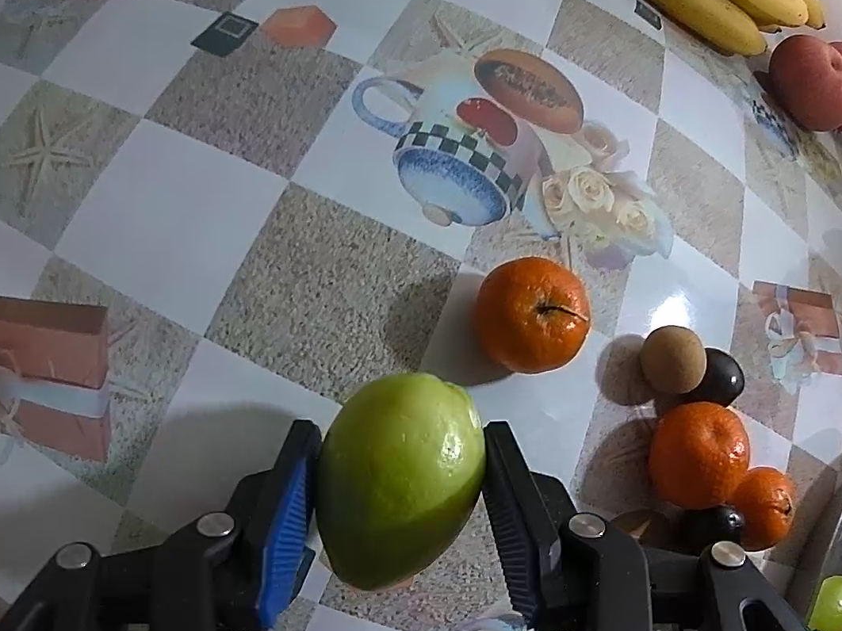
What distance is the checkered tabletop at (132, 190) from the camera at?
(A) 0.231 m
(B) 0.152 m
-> B
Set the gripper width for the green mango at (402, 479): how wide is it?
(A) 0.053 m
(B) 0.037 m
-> B
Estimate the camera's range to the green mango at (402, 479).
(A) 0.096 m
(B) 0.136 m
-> A
